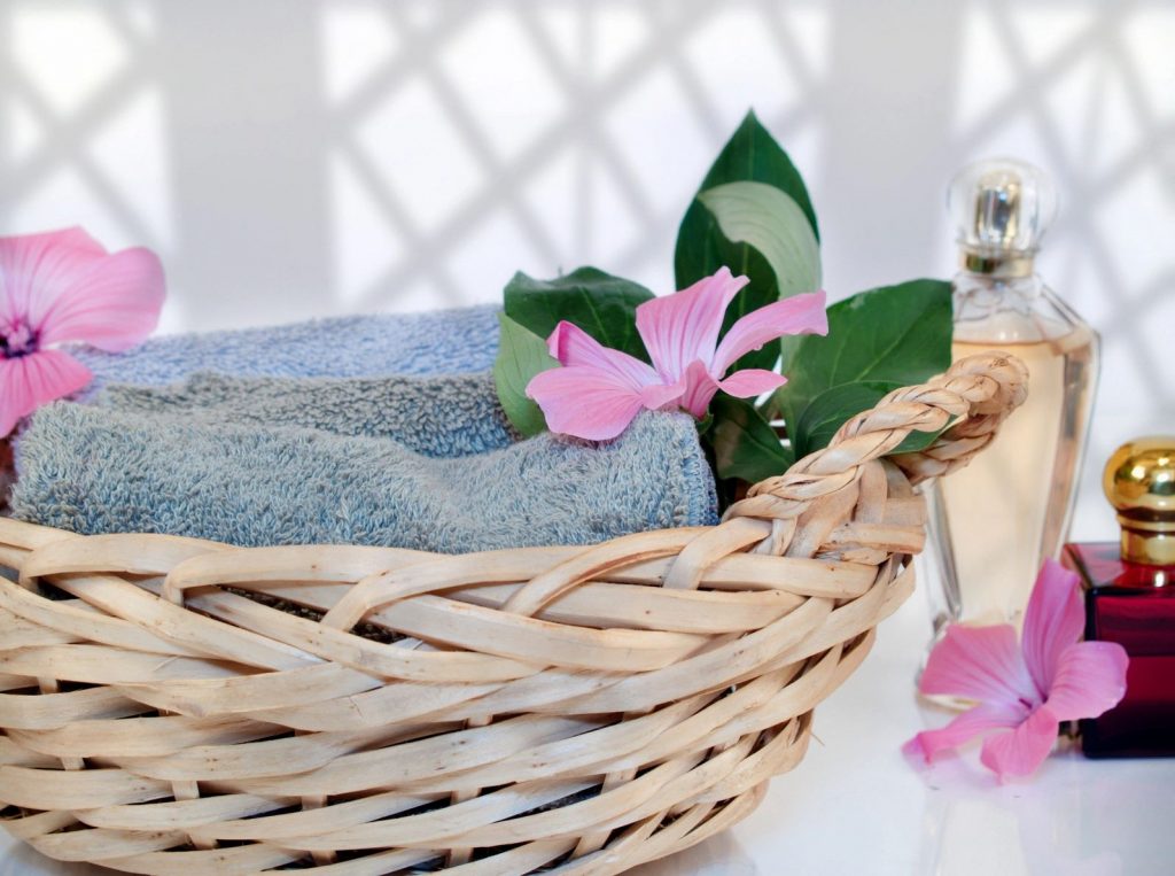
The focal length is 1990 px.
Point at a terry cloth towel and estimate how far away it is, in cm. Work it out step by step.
Pixel: (352, 485)
Endpoints: (17, 473), (711, 496)
Size in pixels = sqrt((711 - 17)^2 + (496 - 473)^2) = 694 px
Real size ≈ 15.7 cm
Depth = focal length * real size / size in pixels = 1990 * 15.7 / 694 = 45.0 cm
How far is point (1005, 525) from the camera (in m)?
0.582
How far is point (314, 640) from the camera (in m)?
0.416
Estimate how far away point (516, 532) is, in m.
0.445
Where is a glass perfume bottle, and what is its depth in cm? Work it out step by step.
Pixel: (1040, 434)
Endpoints: (1001, 621), (1019, 162)
Size in pixels = sqrt((1019 - 1001)^2 + (621 - 162)^2) = 459 px
Real size ≈ 13.5 cm
Depth = focal length * real size / size in pixels = 1990 * 13.5 / 459 = 58.5 cm
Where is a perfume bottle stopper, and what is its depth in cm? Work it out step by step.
Pixel: (1001, 214)
Endpoints: (994, 274), (1008, 159)
Size in pixels = sqrt((1008 - 994)^2 + (274 - 159)^2) = 116 px
Real size ≈ 3.4 cm
Depth = focal length * real size / size in pixels = 1990 * 3.4 / 116 = 58.3 cm
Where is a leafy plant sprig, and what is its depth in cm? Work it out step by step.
Pixel: (773, 266)
Endpoints: (505, 302), (949, 331)
Size in pixels = sqrt((949 - 505)^2 + (331 - 302)^2) = 445 px
Real size ≈ 11.5 cm
Depth = focal length * real size / size in pixels = 1990 * 11.5 / 445 = 51.4 cm
